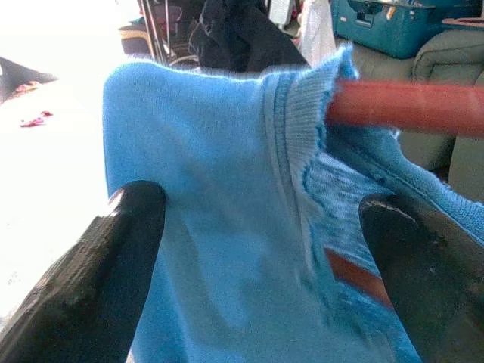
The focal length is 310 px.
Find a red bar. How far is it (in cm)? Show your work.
Location: (437, 109)
Edges: (405, 129), (409, 83)
Apparent size = √((409 - 405)² + (129 - 83)²) = 46 px
Real size ≈ 1.1 cm
Depth = focal length × real size / apparent size = 310 × 1.1 / 46 = 7.4 cm
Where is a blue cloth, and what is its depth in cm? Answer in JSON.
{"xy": [266, 184], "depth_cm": 9.3}
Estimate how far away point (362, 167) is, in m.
0.09
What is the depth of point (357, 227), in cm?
9.5
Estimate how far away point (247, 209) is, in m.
0.10
